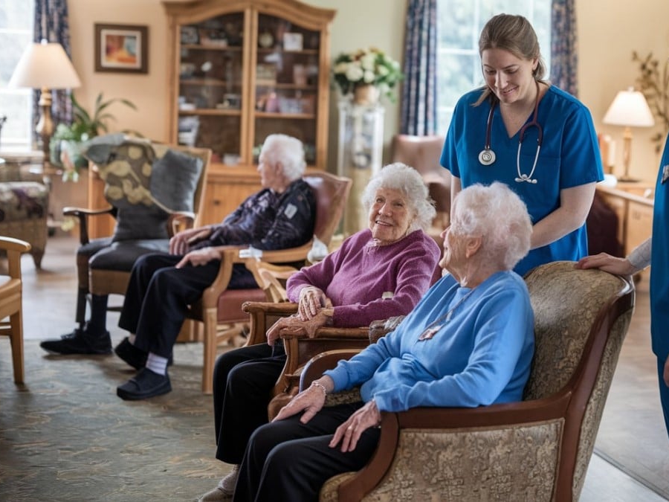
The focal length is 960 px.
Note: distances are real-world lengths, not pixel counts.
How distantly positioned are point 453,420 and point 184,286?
2.31 m

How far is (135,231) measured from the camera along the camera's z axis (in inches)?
200

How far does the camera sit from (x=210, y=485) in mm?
3206

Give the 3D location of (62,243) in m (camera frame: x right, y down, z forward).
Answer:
(-2.19, -0.06, 7.83)

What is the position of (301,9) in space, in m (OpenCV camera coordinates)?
(-0.25, -1.85, 7.36)

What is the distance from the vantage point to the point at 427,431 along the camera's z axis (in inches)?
81.0

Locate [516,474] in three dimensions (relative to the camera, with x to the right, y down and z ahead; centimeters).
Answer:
(41, 50, 213)

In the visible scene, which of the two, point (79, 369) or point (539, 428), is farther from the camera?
point (79, 369)

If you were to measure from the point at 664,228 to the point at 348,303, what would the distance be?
1.21 m

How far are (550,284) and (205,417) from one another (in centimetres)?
193

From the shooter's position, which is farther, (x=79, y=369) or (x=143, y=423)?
(x=79, y=369)

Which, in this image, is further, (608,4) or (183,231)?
(608,4)

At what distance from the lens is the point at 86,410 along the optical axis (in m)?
3.93

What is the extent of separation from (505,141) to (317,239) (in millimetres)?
1671

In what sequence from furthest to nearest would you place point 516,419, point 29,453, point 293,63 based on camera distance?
1. point 293,63
2. point 29,453
3. point 516,419

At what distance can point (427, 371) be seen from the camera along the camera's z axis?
2282 mm

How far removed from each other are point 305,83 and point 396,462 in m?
5.84

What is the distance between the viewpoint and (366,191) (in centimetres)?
318

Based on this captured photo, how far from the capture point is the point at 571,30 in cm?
792

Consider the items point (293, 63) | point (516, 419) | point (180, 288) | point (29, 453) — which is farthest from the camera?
point (293, 63)

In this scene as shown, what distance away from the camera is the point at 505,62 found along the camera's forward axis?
2522 millimetres

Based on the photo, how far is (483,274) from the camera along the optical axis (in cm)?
230

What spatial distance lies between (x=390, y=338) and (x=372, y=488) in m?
0.52
